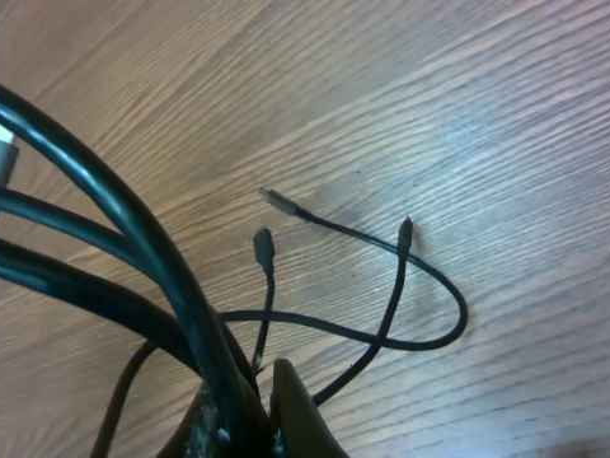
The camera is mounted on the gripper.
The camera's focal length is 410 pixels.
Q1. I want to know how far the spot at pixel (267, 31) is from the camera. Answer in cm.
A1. 35.8 cm

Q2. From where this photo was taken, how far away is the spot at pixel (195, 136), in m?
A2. 0.380 m

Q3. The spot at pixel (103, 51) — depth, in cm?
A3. 43.6 cm

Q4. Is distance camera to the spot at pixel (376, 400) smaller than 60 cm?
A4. yep

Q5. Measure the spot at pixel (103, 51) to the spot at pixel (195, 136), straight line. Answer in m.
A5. 0.172 m

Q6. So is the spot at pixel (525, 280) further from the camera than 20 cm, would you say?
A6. yep

